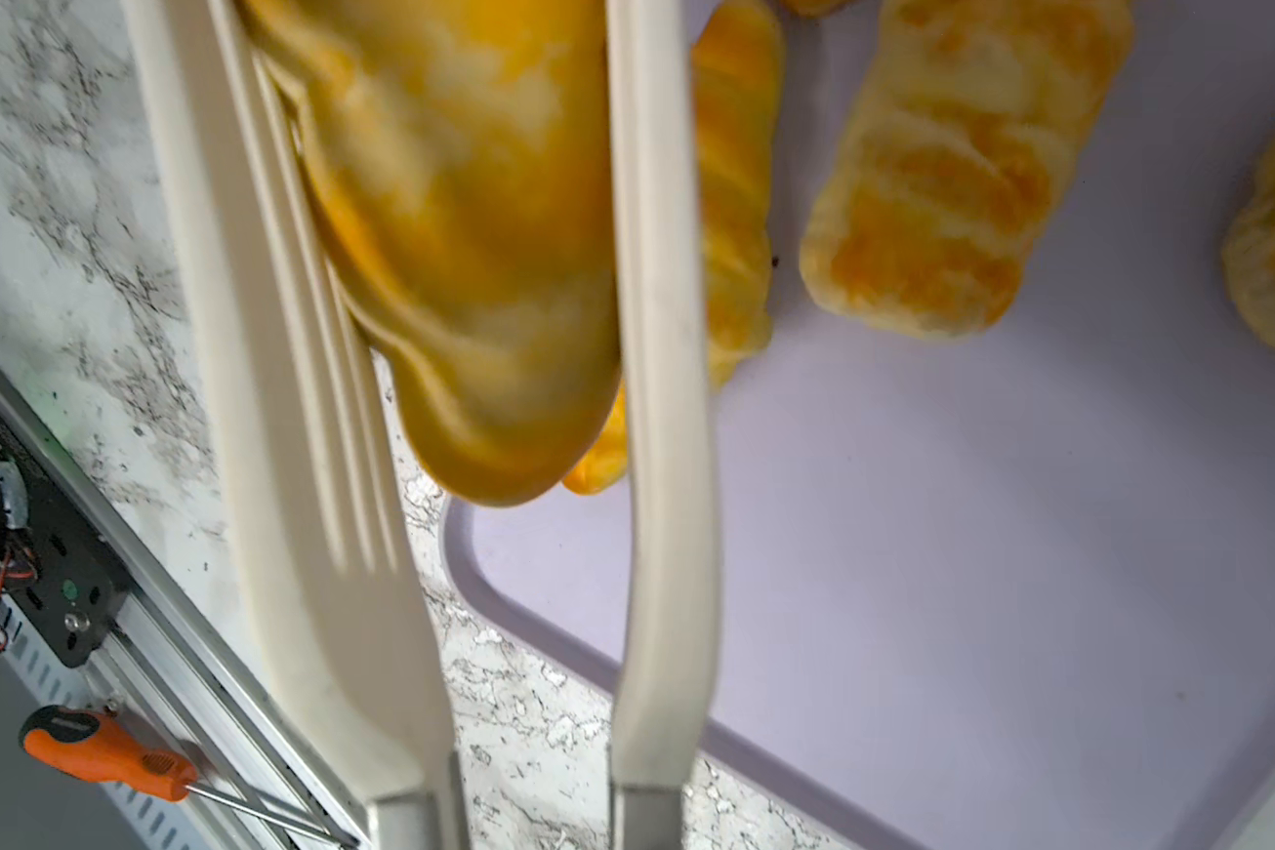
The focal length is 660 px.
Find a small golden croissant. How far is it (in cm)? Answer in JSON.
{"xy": [1006, 36], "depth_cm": 16.2}
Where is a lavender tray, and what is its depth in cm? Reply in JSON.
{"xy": [1084, 540], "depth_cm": 20.1}
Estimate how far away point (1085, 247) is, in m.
0.194
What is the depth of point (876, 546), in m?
0.222
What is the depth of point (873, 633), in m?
0.226
